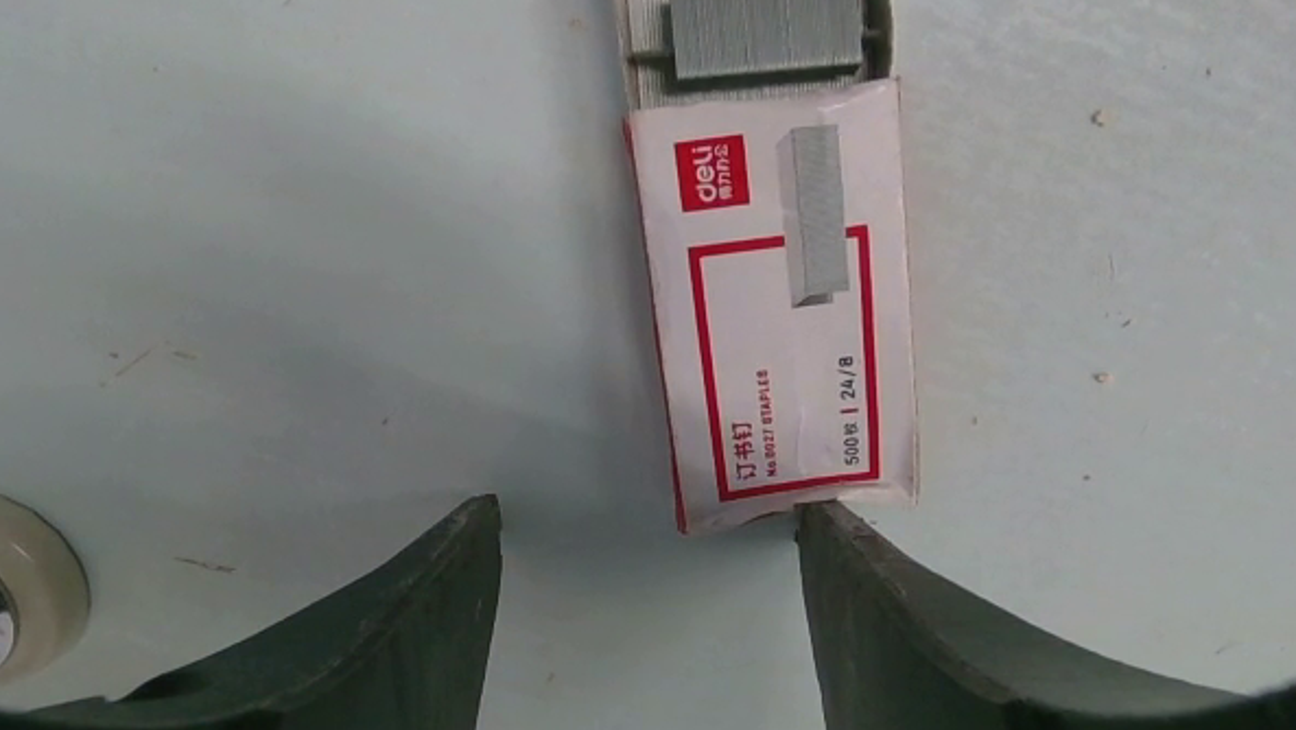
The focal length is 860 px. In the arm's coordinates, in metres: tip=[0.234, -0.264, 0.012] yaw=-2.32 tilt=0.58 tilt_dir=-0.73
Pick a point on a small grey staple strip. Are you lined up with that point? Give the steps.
Small grey staple strip: at (770, 29)
Where the gripper would land: (657, 480)
Offset right in the picture ≈ 0.018 m
Offset up in the picture ≈ 0.074 m
Picture right, in the arm's axes = (cos(yaw), sin(yaw)) = (cos(-2.32), sin(-2.32)) = (-0.681, -0.732)
Picture up, in the arm's axes = (-sin(yaw), cos(yaw)) = (0.732, -0.681)
Move = offset right × picture right + offset up × picture up = 0.018 × (-0.681, -0.732) + 0.074 × (0.732, -0.681) = (0.042, -0.064) m
New position = tip + move = (0.234, -0.264) + (0.042, -0.064) = (0.276, -0.328) m
Length of the move = √(0.042² + (-0.064)²) = 0.077 m
Lined up (within 0.02 m)? 0.077 ≥ 0.02, so no
